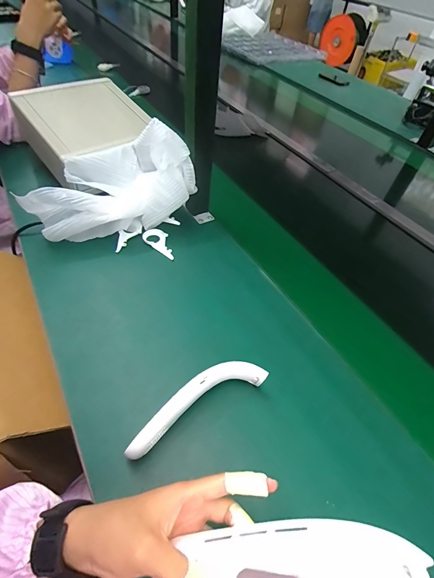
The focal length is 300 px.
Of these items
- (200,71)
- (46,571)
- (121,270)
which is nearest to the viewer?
(46,571)

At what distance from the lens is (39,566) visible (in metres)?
0.235

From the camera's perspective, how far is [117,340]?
47.9 cm

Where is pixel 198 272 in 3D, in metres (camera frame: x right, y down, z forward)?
(-0.036, -0.032, 0.578)

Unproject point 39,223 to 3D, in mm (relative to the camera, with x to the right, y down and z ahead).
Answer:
(-352, -129, 601)

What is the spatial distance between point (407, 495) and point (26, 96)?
0.975 metres

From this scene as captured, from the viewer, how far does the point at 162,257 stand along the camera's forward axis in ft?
1.959

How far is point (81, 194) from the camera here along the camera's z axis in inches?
21.99

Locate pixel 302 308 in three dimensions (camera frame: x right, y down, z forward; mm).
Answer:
(195, 44, 690)

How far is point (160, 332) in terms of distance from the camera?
1.643ft

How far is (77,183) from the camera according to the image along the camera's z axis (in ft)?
2.039

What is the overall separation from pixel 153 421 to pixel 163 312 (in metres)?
0.206

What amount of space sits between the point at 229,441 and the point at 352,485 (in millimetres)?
160

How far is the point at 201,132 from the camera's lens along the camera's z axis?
55.0 centimetres

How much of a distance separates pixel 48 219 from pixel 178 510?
56.5 centimetres

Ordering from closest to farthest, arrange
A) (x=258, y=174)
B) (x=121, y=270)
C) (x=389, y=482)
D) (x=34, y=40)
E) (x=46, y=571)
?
1. (x=46, y=571)
2. (x=389, y=482)
3. (x=121, y=270)
4. (x=34, y=40)
5. (x=258, y=174)

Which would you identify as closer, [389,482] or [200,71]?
[389,482]

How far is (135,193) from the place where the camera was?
1.977 ft

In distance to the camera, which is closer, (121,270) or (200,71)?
(200,71)

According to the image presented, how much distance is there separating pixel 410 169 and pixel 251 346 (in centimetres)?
99.9

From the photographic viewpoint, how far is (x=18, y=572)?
0.242m

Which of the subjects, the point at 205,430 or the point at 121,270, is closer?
the point at 205,430

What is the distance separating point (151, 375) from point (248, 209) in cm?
41.0
